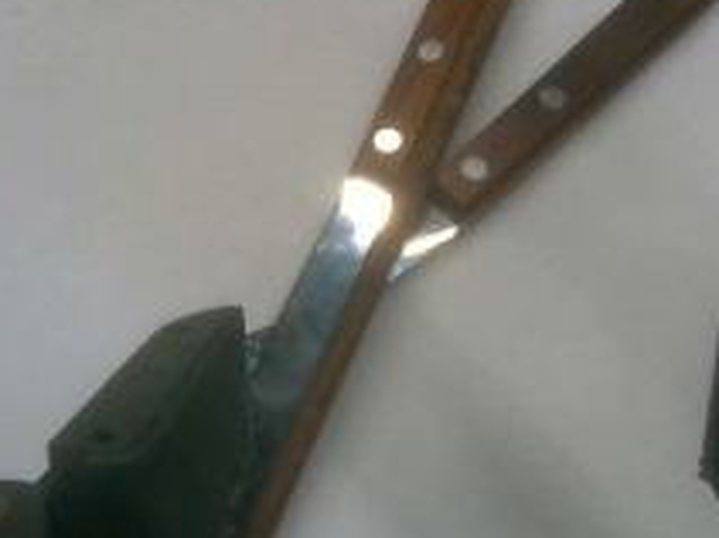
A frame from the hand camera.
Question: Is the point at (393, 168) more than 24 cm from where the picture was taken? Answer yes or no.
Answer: no

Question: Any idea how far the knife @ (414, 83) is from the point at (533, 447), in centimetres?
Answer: It's about 9 cm.

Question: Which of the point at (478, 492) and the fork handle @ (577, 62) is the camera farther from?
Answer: Probably the fork handle @ (577, 62).

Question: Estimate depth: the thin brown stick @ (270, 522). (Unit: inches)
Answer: Close to 6 in.

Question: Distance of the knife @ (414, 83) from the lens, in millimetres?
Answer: I'd estimate 176 mm.

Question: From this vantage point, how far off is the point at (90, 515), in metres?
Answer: About 0.07 m from the camera.

